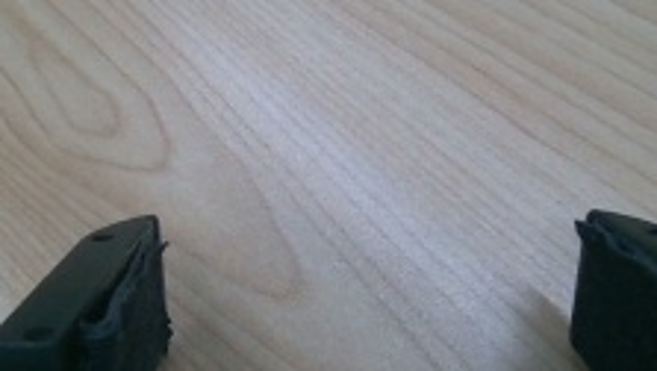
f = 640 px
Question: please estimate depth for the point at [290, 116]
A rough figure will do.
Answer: ~0.13 meters

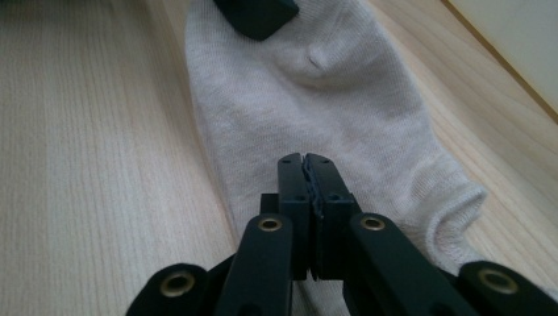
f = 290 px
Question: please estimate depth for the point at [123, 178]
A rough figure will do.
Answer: ~0.12 meters

